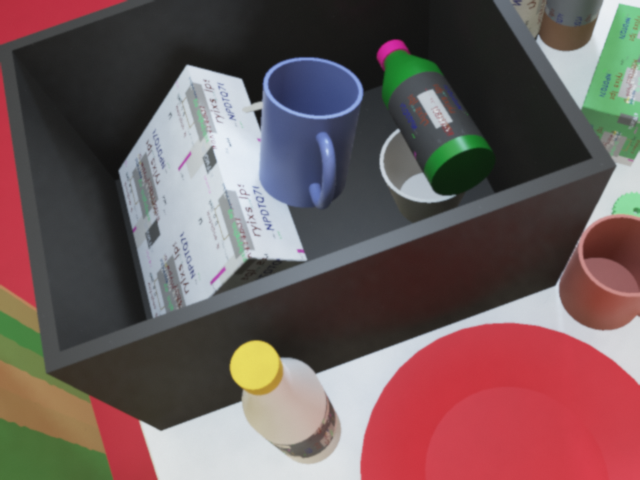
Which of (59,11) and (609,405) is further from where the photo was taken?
(59,11)

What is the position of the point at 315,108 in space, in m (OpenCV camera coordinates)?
(-0.004, -0.114, 0.582)

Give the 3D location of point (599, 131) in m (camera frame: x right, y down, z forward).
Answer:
(0.274, -0.106, 0.661)

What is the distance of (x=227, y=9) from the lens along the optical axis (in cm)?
60.3

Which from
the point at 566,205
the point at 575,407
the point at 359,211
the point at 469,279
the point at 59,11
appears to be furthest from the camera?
the point at 59,11

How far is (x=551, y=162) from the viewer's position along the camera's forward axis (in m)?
0.52

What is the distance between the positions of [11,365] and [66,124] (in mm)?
555

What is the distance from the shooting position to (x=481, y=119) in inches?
25.63

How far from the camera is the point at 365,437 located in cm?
59.0

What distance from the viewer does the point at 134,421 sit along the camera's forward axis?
127.8 cm

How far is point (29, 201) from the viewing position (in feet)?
1.64

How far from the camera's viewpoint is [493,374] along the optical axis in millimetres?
611

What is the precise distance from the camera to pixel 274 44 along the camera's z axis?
2.163ft

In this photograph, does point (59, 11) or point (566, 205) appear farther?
point (59, 11)

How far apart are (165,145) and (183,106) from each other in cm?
4.5

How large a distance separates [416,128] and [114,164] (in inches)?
13.54

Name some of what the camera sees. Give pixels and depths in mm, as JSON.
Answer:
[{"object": "mug", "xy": [307, 135], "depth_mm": 510}]

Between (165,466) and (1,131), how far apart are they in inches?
50.13
